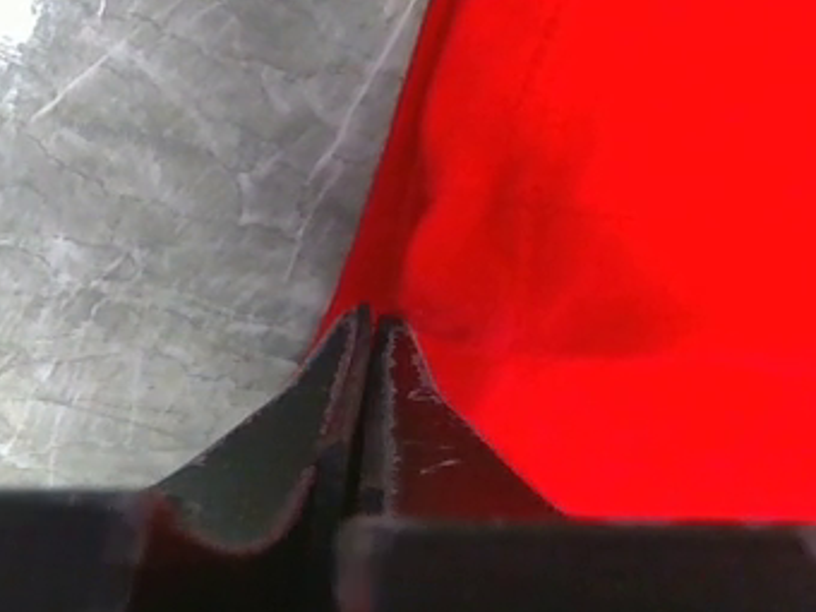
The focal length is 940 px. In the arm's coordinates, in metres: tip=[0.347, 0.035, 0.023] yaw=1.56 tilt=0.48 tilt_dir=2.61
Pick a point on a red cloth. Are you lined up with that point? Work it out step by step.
Red cloth: at (778, 212)
Going straight down, the gripper lands at: (362, 298)
Offset right in the picture ≈ 0.076 m
Offset up in the picture ≈ 0.009 m
Picture right, in the arm's axes = (cos(yaw), sin(yaw)) = (cos(1.56), sin(1.56)) = (0.011, 1.000)
Picture up, in the arm's axes = (-sin(yaw), cos(yaw)) = (-1.000, 0.011)
Move = offset right × picture right + offset up × picture up = 0.076 × (0.011, 1.000) + 0.009 × (-1.000, 0.011) = (-0.008, 0.076) m
New position = tip + move = (0.347, 0.035) + (-0.008, 0.076) = (0.339, 0.111) m
Distance to move = √((-0.008)² + 0.076²) = 0.076 m
Lined up (within 0.02 m)? 0.076 ≥ 0.02, so no
